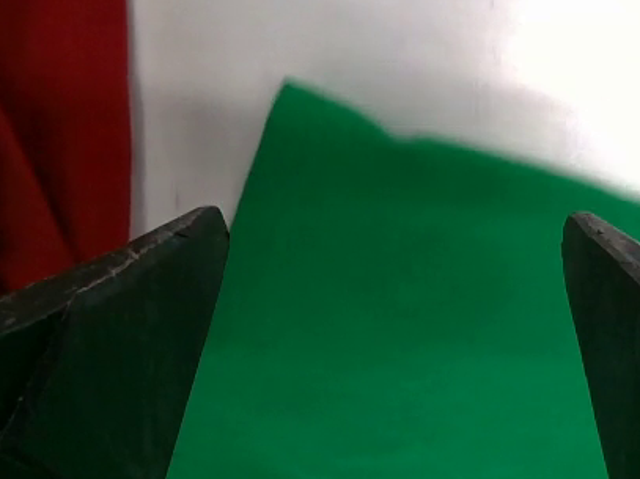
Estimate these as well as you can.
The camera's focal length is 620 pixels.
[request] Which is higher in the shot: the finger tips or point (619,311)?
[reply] The finger tips
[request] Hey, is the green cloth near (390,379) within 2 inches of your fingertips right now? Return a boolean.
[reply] False
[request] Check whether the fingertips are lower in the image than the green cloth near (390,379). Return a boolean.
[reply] False
